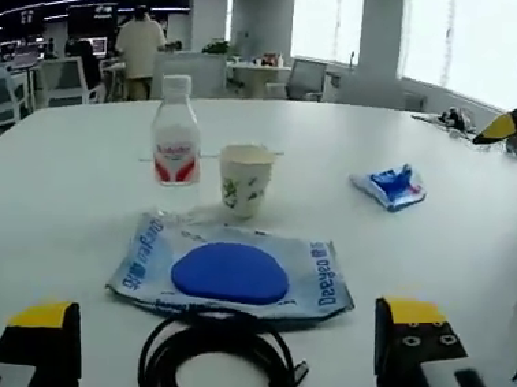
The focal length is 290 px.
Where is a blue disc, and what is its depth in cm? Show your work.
Pixel: (223, 270)
Edge pixels: (174, 265), (287, 279)
Apparent span = sqrt((287 - 174)^2 + (279 - 265)^2) = 114 px
Actual span ≈ 10.9 cm
Distance from the camera = focal length * actual span / apparent span = 290 * 10.9 / 114 = 27.7 cm
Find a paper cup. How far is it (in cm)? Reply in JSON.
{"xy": [244, 163], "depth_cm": 33.1}
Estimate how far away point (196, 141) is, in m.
0.313
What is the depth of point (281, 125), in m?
0.822
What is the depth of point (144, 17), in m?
2.422
